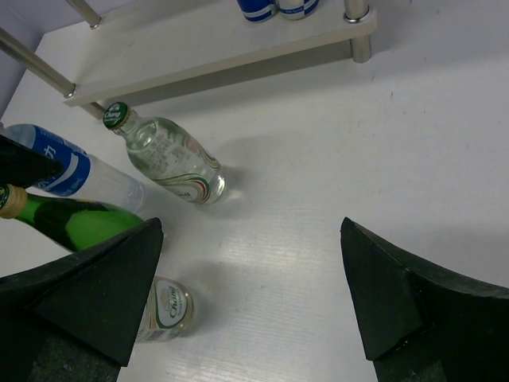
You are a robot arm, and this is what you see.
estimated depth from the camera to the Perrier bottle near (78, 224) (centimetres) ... 29.9
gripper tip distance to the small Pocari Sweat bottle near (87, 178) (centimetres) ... 29.7
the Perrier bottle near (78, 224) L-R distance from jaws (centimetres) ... 17.2 to the left
